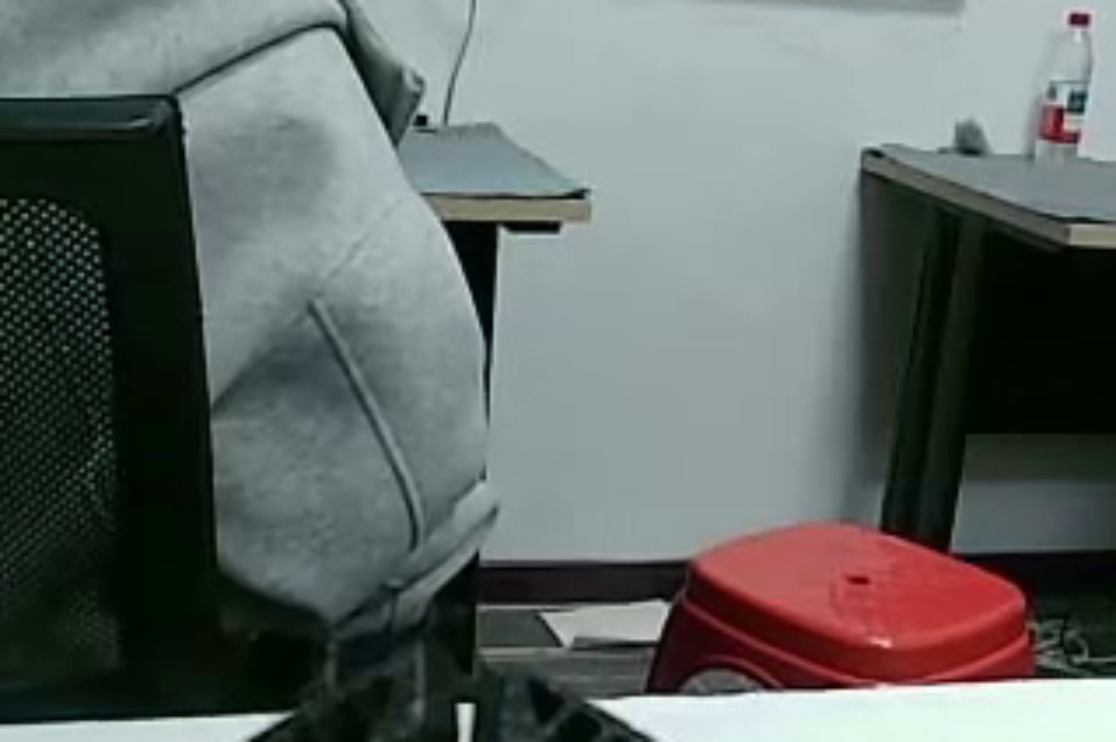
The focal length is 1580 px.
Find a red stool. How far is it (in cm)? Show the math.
Position in the image: (834, 607)
Opposite edges: (678, 610), (1028, 602)
Size in pixels = √((1028 − 678)² + (610 − 602)²) = 350 px
Real size ≈ 23.4 cm
Distance = focal length × real size / size in pixels = 1580 × 23.4 / 350 = 105.6 cm
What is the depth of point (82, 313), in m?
0.49
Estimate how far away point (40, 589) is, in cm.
55.8
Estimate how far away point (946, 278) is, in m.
1.49
